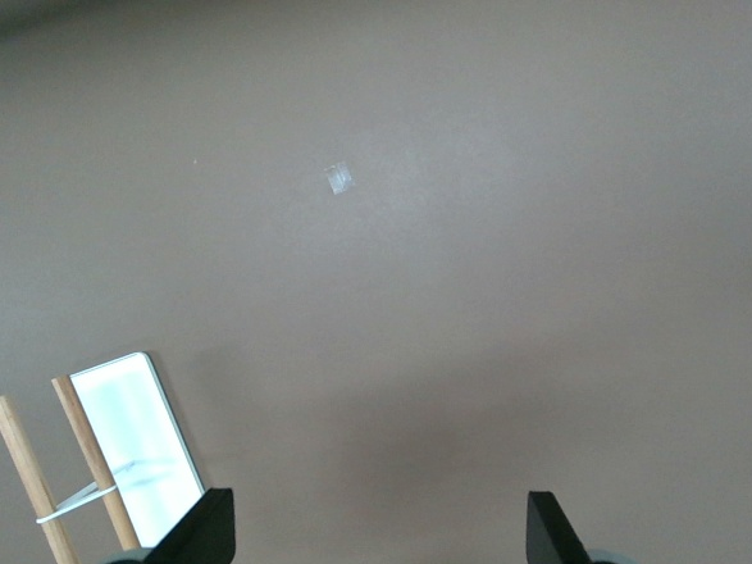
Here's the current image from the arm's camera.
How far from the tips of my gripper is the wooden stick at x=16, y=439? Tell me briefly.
It's 44.7 cm.
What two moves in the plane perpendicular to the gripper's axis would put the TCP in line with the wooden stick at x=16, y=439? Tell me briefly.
You'd move 34.7 cm left and 7.5 cm down.
